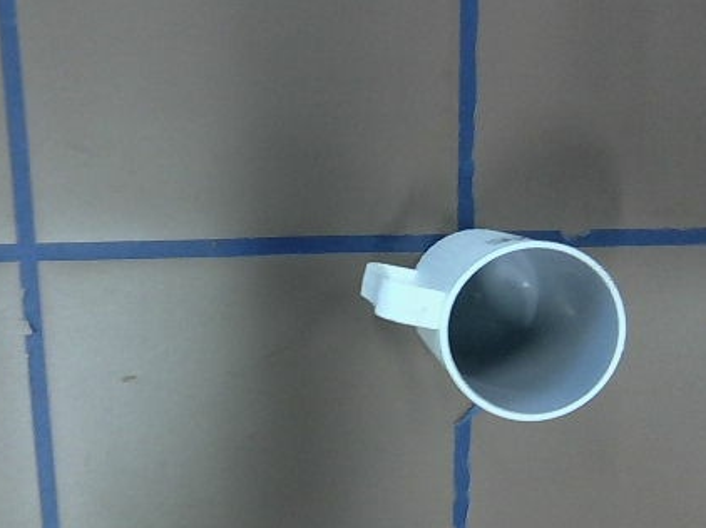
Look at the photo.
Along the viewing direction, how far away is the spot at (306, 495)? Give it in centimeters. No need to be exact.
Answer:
It's roughly 48 cm from the lens.
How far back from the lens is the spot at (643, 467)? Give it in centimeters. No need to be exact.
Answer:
It's about 50 cm away.
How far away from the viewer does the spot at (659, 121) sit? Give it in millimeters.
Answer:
That's 461 mm.
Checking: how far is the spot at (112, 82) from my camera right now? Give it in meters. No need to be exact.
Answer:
The spot at (112, 82) sits about 0.42 m away.
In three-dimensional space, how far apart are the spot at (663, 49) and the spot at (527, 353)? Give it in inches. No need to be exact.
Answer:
Approximately 7 in.
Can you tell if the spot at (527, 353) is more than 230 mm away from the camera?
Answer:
yes
